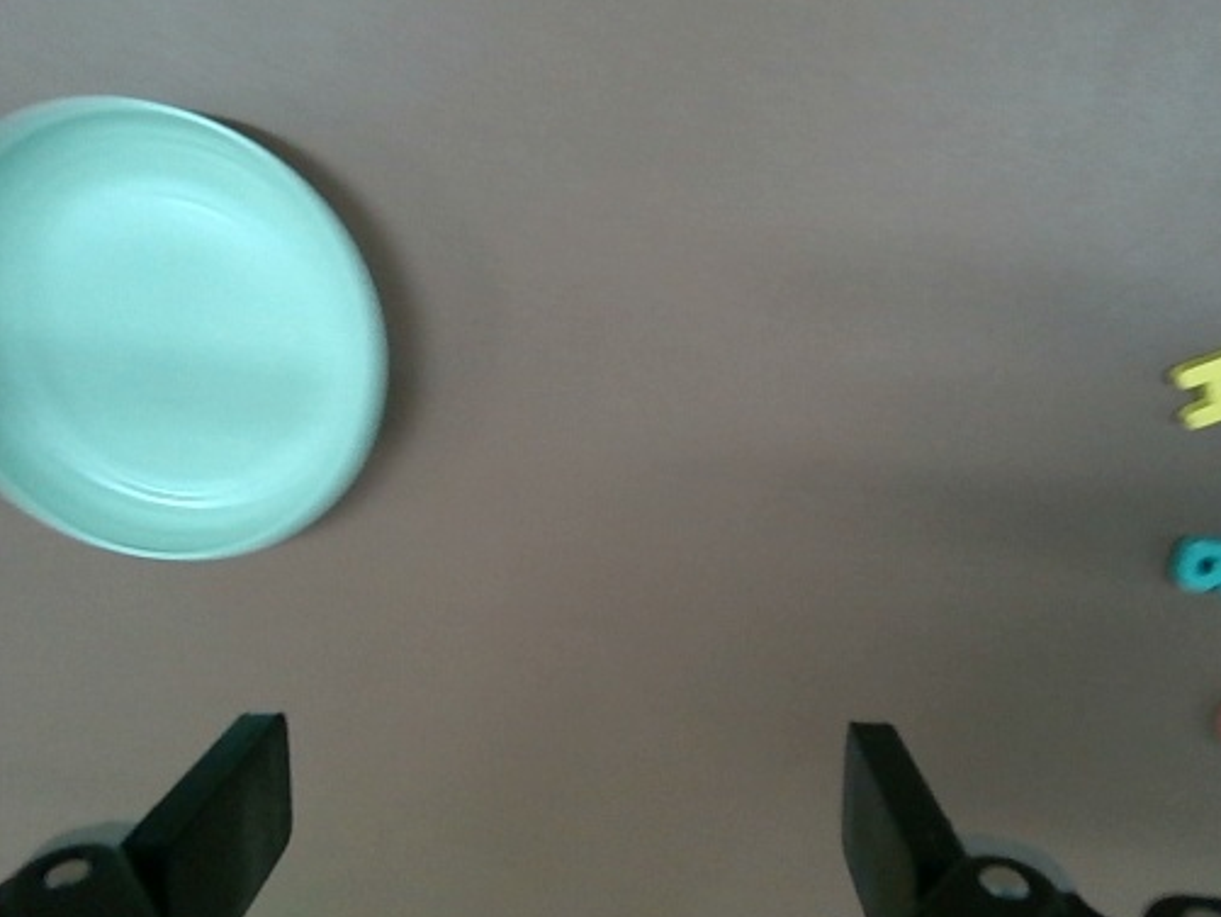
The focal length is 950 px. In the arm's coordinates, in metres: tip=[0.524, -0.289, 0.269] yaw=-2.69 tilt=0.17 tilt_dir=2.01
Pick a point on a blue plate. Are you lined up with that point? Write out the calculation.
Blue plate: pixel (142, 317)
Going straight down, the gripper lands at: (606, 391)
Offset right in the image ≈ -0.206 m
Offset up in the image ≈ 0.038 m
Image right, in the arm's axes = (cos(yaw), sin(yaw)) = (cos(-2.69), sin(-2.69)) = (-0.900, -0.436)
Image up, in the arm's axes = (-sin(yaw), cos(yaw)) = (0.436, -0.900)
Move = offset right × image right + offset up × image up = -0.206 × (-0.900, -0.436) + 0.038 × (0.436, -0.900) = (0.202, 0.056) m
Goal = tip + move = (0.524, -0.289) + (0.202, 0.056) = (0.726, -0.233) m
Distance to move = √(0.202² + 0.056²) = 0.210 m
Lined up (within 0.02 m)? 0.210 ≥ 0.02, so no
